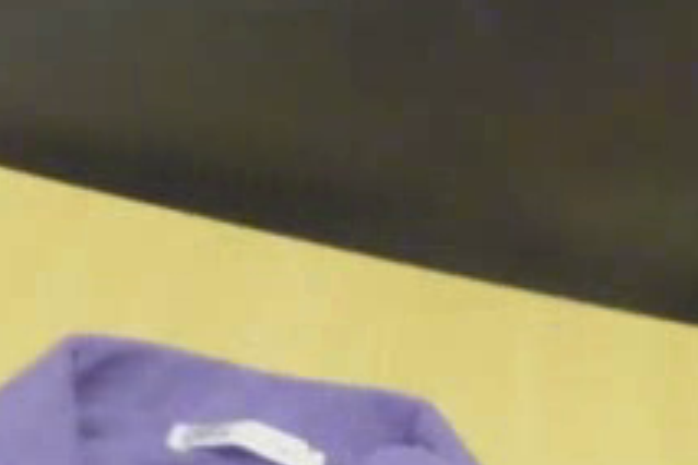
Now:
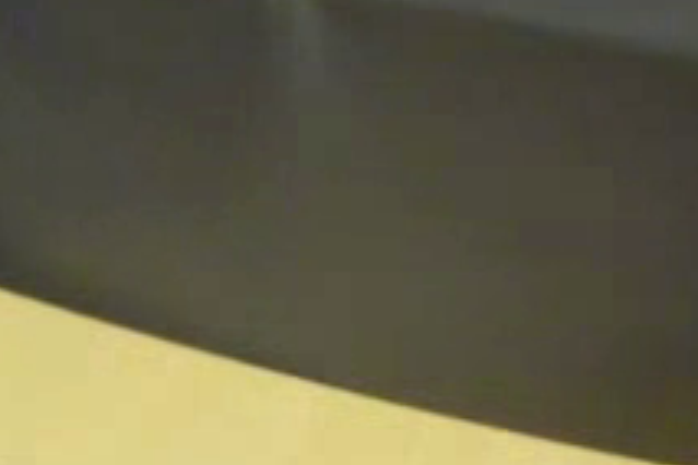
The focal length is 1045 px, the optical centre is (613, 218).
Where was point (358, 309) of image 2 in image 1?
out of view
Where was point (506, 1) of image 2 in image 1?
out of view
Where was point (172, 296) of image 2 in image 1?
out of view
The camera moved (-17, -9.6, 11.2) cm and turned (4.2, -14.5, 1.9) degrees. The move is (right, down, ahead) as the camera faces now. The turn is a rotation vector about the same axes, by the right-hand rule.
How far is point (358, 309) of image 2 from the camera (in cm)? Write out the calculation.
Same point in image 1: out of view, so can't triangulate
Depth by eye ≈ 47.0 cm
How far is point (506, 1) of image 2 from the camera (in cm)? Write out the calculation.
Same point in image 1: out of view, so can't triangulate
Depth by eye ≈ 39.6 cm
